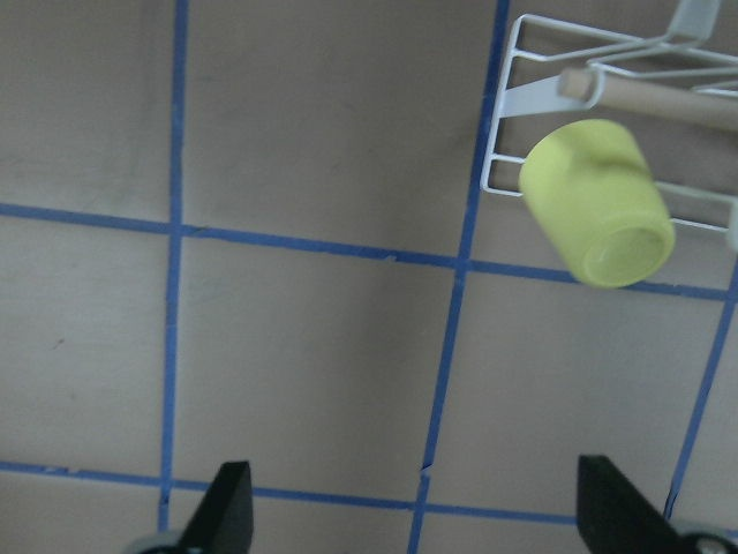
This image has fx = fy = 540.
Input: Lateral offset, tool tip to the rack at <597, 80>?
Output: Centering the tool tip on the rack at <597, 80> calls for a sideways translation of 9.4 centimeters to the right.
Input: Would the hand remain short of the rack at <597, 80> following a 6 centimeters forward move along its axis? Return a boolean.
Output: True
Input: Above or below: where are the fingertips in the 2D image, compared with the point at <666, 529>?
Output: In the 2D image, the fingertips are above the point at <666, 529>.
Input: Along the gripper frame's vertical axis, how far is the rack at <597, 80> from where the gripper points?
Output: For the arm to point straight at the rack at <597, 80>, its up/down shift in the gripper frame is 13.9 centimeters up.
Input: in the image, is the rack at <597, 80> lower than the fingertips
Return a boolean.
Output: False.
